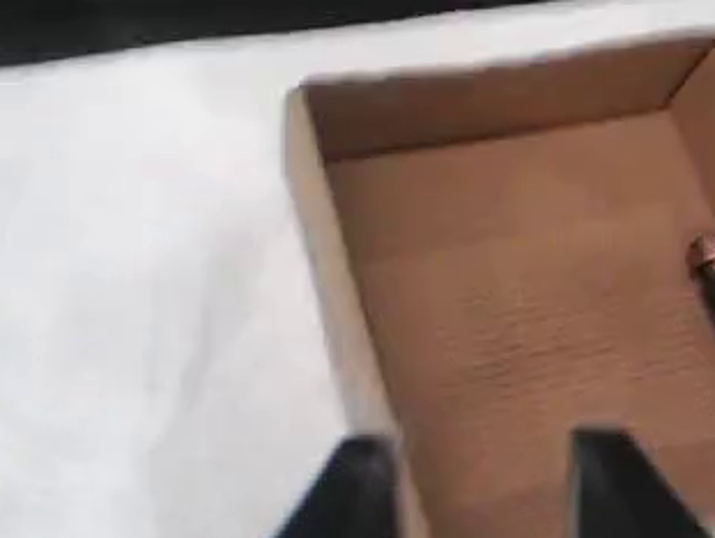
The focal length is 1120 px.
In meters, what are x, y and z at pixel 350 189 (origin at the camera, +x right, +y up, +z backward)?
(-0.002, 0.024, -0.344)

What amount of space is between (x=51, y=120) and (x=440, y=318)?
0.429 ft

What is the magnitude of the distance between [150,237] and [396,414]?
89 mm

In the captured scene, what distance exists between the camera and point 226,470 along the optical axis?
31.4 cm

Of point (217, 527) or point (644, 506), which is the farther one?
point (217, 527)

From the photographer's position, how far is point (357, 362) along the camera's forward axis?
1.003ft

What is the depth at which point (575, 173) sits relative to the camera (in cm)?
35.0

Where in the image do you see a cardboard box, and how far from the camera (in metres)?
(497, 111), 0.345 metres

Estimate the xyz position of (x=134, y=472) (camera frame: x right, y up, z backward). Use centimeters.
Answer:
(-5.9, -5.4, -31.3)

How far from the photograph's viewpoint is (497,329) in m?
0.331

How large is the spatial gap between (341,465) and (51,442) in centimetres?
22.2

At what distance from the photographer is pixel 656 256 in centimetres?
34.2

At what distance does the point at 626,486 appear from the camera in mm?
101

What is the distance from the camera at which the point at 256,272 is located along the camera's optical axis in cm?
33.4

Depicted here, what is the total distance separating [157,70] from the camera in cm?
35.4

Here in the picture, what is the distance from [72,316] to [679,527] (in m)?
0.256

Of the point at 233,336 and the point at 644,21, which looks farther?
the point at 644,21

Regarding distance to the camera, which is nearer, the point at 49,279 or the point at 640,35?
the point at 49,279
